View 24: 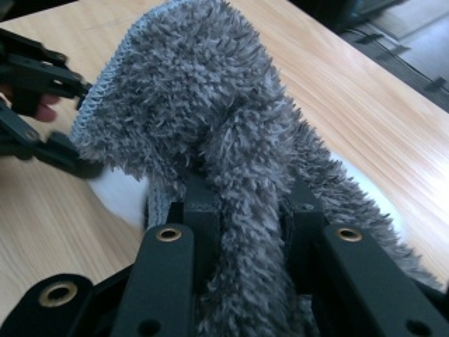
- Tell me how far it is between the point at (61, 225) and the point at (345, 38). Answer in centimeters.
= 160.5
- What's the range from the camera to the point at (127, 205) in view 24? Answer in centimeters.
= 26.4
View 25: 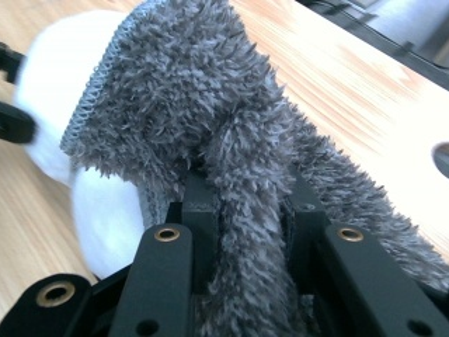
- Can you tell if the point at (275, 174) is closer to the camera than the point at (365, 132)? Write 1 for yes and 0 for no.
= 1
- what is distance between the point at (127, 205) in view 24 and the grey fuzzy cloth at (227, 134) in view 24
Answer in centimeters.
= 20.2
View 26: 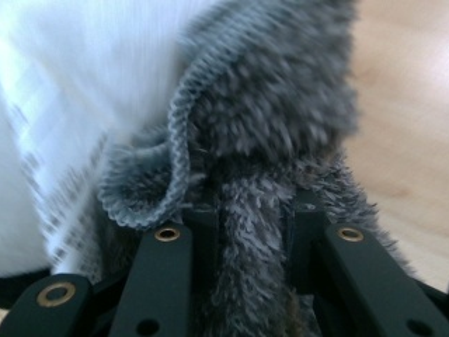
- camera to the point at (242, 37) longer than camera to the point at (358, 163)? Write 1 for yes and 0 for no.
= 0
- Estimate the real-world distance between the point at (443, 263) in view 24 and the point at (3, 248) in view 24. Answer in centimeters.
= 36.7
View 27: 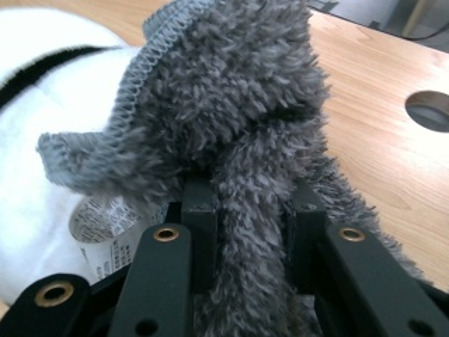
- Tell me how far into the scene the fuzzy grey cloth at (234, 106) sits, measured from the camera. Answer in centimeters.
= 8.3
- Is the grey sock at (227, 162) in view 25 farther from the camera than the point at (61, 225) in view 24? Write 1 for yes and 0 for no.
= 0
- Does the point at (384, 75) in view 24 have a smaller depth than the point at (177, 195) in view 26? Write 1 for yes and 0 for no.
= 0
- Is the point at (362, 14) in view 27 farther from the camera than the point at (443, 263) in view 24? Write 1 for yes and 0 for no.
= 1
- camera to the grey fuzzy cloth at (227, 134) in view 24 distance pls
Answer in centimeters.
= 8.7
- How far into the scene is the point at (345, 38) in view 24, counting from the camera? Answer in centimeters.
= 150.5
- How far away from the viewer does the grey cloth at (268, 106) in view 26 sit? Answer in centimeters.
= 8.4
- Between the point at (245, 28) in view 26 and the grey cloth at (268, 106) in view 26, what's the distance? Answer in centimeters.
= 2.1
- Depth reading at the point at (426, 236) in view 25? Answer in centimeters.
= 25.3
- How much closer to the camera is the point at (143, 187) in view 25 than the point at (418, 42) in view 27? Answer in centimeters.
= 124.7
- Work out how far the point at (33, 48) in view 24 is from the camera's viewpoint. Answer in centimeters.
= 22.0
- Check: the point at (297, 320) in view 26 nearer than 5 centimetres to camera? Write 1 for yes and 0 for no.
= 0
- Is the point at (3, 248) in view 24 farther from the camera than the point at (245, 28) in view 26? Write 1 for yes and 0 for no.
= 1
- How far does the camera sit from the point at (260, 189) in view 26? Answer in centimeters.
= 8.4
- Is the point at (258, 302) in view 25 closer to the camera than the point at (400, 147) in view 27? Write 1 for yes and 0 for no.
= 1
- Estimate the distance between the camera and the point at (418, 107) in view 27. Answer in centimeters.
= 27.7
